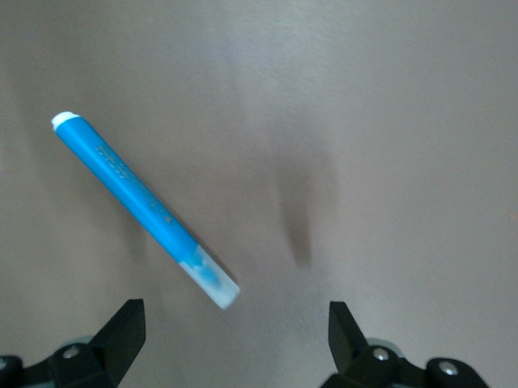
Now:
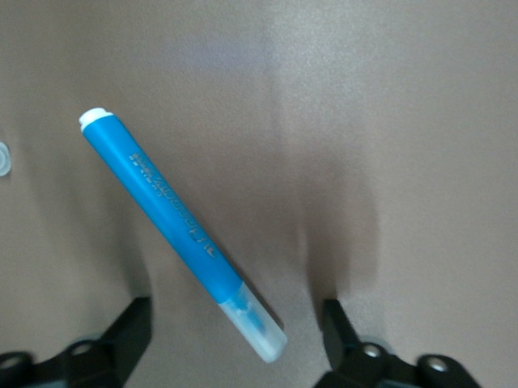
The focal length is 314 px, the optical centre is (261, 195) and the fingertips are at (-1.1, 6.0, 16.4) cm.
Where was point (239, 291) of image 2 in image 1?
[195, 251]
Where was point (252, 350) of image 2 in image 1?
[211, 300]
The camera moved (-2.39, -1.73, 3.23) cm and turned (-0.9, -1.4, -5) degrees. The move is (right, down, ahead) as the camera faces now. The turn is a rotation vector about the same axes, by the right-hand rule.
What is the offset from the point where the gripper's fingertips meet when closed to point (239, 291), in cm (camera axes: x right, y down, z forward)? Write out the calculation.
Match in image 1: (195, 251)
Lens distortion: small
With the camera's turn undone = (195, 251) rotated by (0.9, 1.4, 5) degrees = (199, 240)
Parallax in y = 240 − 291 = -51 px
Pixels from centre = 240 − 195 = 45 px
Depth = (focal length × move down − pixels from centre × move ahead) / parallax = (314 × (-1.73) − 45 × 3.23) / (-51) = (-543.22 − 145.35) / (-51) = -688.57 / (-51) = 13.5 cm
Right of the camera = (x − centre x) × depth / focal length = (239 − 261) × 13.5 / 314 = -0.9 cm
Down from the camera = (y − centre y) × depth / focal length = (291 − 195) × 13.5 / 314 = 4.1 cm
From the fingertips = (right, down, depth) − fingertips = (-0.9, 4.1, 13.5) − (-1.1, 6.0, 16.4) = (0.2, -1.9, -2.9) cm
Would the fingertips close on that exact spot? no
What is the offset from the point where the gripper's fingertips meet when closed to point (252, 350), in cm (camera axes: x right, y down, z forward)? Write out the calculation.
Match in image 1: (211, 300)
Lens distortion: small
With the camera's turn undone = (211, 300) rotated by (0.9, 1.4, 5) degrees = (210, 290)
Parallax in y = 290 − 350 = -60 px
Pixels from centre = 290 − 195 = 95 px
Depth = (focal length × move down − pixels from centre × move ahead) / parallax = (314 × (-1.73) − 95 × 3.23) / (-60) = (-543.22 − 306.85) / (-60) = -850.07 / (-60) = 14.2 cm
Right of the camera = (x − centre x) × depth / focal length = (252 − 261) × 14.2 / 314 = -0.4 cm
Down from the camera = (y − centre y) × depth / focal length = (350 − 195) × 14.2 / 314 = 7.0 cm
From the fingertips = (right, down, depth) − fingertips = (-0.4, 7.0, 14.2) − (-1.1, 6.0, 16.4) = (0.7, 1.0, -2.2) cm
Would the fingertips close on that exact spot? yes
